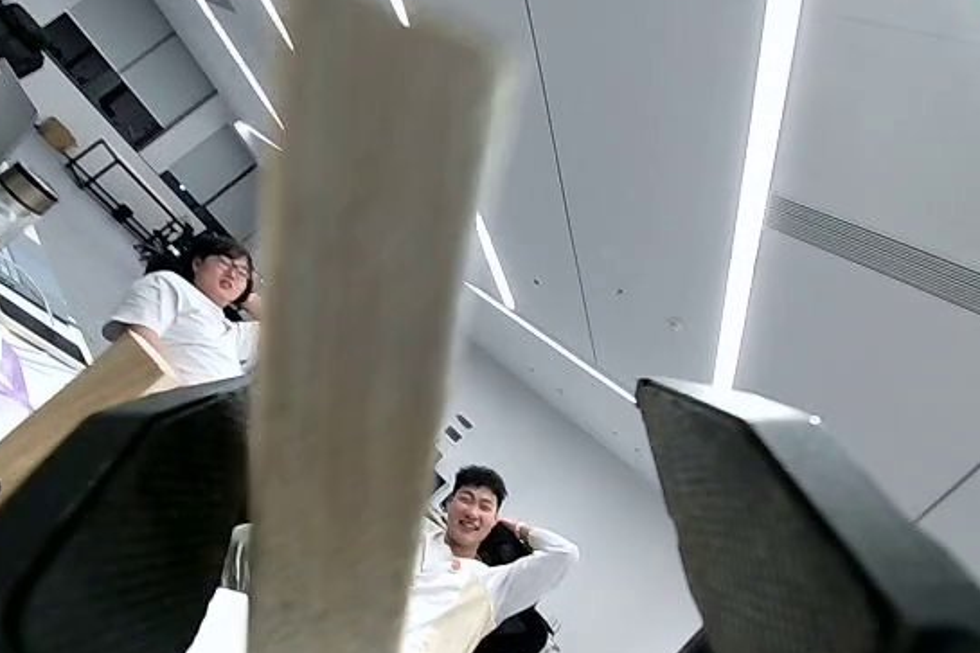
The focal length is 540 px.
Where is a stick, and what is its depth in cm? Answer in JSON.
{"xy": [367, 209], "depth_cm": 6.2}
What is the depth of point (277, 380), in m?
0.067
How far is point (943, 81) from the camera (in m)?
1.471
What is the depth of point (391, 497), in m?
0.074
